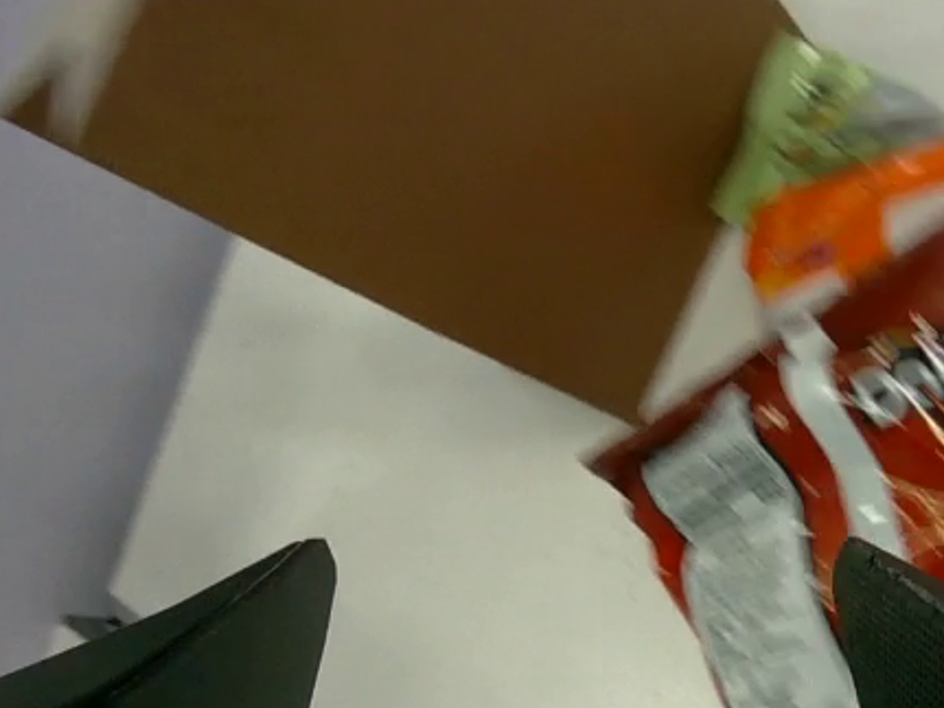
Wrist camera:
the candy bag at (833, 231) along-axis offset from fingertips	22 cm
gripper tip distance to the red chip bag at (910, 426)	15 cm
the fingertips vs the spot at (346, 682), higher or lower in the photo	higher
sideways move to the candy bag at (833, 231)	right 10 cm
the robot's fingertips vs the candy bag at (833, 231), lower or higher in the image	lower
